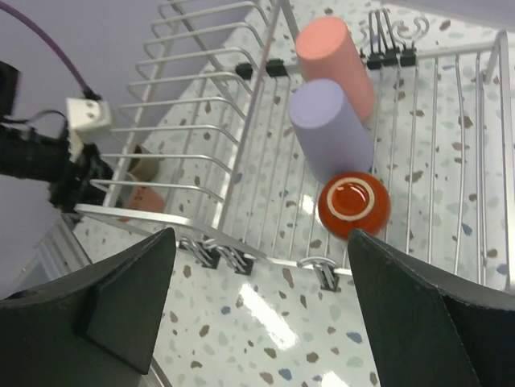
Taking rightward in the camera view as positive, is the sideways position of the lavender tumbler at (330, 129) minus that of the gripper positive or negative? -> Positive
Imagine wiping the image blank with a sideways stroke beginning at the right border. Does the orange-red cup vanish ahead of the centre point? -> Yes
